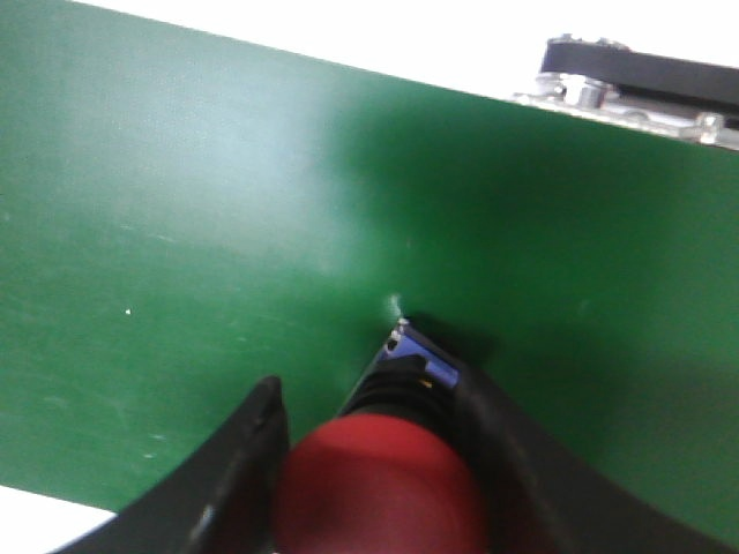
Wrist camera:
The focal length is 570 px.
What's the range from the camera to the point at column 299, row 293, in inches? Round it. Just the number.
7
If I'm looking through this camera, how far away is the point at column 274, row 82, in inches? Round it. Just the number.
6
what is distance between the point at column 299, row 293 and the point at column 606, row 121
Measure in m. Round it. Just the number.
0.10
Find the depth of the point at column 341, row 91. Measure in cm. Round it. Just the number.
16
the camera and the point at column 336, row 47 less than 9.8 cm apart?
No.
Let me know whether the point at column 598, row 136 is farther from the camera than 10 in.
No.
